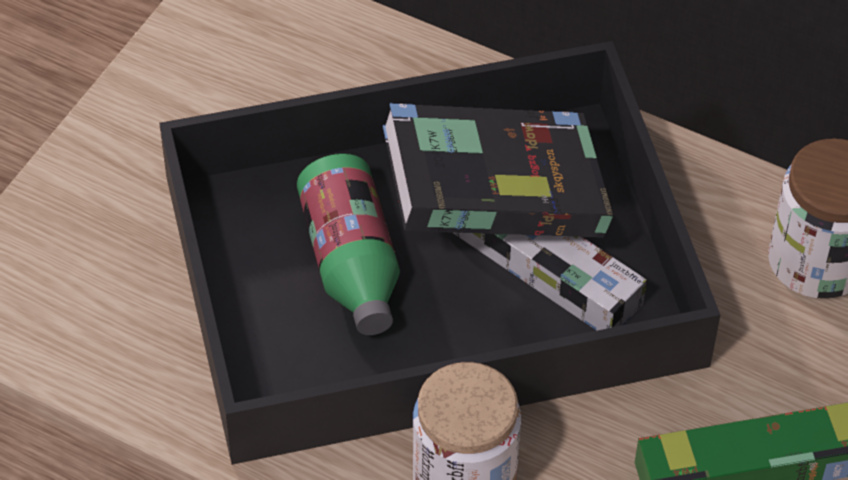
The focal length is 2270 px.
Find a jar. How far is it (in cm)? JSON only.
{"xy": [466, 425], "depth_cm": 169.4}
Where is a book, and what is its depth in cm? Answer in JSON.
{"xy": [495, 171], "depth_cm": 185.2}
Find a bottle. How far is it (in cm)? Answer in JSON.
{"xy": [350, 238], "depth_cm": 185.6}
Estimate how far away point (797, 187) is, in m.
1.826
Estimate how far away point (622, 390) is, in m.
1.848
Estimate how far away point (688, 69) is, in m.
2.342
